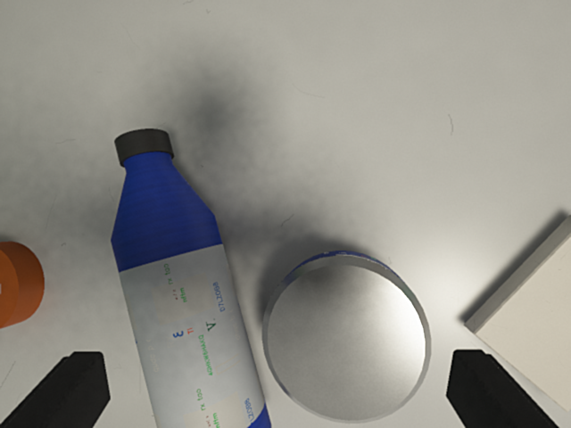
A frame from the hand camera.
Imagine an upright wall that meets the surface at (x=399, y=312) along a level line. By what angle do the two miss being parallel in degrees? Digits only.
90
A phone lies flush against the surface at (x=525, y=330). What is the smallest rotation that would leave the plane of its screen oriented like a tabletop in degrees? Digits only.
0
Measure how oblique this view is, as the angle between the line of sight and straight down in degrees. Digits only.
11
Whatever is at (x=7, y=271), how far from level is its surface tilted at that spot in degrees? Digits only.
0
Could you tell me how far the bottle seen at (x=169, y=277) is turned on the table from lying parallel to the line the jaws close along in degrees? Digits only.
74
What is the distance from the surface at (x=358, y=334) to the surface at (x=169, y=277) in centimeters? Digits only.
9.6
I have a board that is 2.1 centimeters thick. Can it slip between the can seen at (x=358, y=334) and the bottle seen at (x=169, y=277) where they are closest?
no
